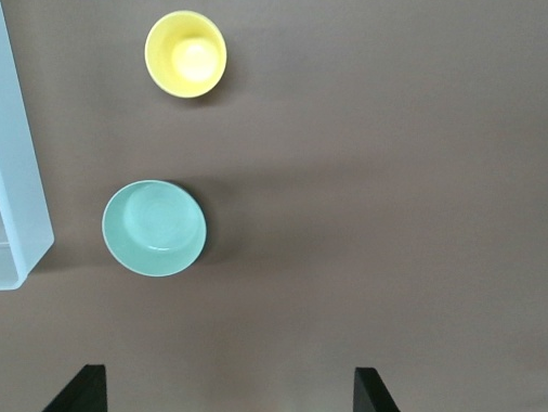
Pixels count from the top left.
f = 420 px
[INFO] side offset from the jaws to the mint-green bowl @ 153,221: Left: 125mm.
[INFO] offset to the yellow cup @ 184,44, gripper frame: Left: 72mm; up: 221mm; forward: 314mm.
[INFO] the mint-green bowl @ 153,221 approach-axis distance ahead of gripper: 373mm.
